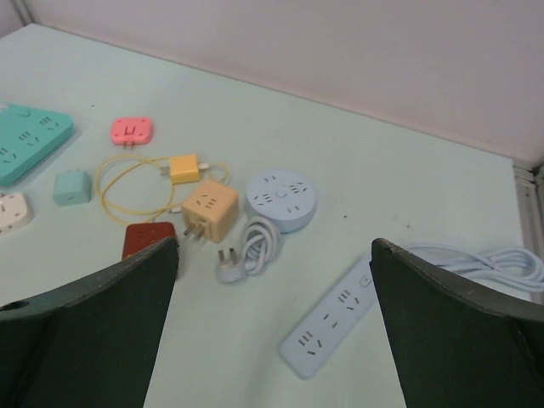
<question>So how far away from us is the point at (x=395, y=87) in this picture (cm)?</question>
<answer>The camera is 61.2 cm from the point at (x=395, y=87).</answer>
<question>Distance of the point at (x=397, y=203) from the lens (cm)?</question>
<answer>Maybe 52.0 cm.</answer>
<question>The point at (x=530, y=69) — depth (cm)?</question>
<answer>Roughly 51.5 cm.</answer>
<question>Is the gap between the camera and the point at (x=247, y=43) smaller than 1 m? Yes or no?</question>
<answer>yes</answer>
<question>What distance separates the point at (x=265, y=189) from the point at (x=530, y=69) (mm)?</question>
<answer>About 458 mm, straight-line.</answer>
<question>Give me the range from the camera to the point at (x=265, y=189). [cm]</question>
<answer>47.5 cm, roughly.</answer>
